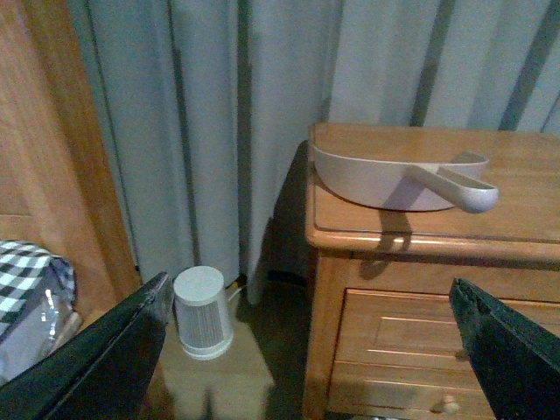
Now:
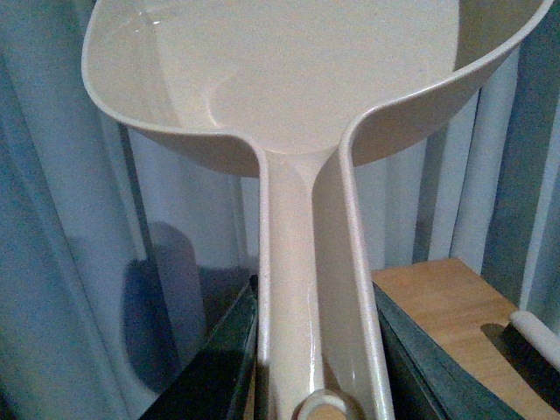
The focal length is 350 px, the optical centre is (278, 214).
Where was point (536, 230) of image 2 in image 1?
out of view
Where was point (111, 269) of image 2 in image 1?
[209, 58]
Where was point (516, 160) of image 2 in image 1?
out of view
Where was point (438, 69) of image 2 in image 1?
out of view
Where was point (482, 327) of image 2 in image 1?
out of view
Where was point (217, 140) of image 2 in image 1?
moved
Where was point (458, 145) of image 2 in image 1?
out of view
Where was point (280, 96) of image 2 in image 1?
out of view
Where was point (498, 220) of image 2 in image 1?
out of view
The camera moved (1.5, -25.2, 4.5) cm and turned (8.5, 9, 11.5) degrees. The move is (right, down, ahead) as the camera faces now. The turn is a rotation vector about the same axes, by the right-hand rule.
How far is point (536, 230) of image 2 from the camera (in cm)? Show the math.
Match in image 1: out of view, so can't triangulate
Estimated depth: about 70.0 cm
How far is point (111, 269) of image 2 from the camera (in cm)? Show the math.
Match in image 1: (209, 58)
Lens distortion: small
With the camera's turn undone = (209, 58) rotated by (-8.5, -9, -11.5) degrees = (130, 132)
Shift in y = 132 - 269 = -137 px
Pixels from centre = 132 - 214 = -82 px
Depth = (focal length * move down - pixels from centre * move ahead) / shift = (350 * (-25.2) - (-82) * 4.5) / (-137) = (-8820 - (-369)) / (-137) = -8451 / (-137) = 61.7 cm
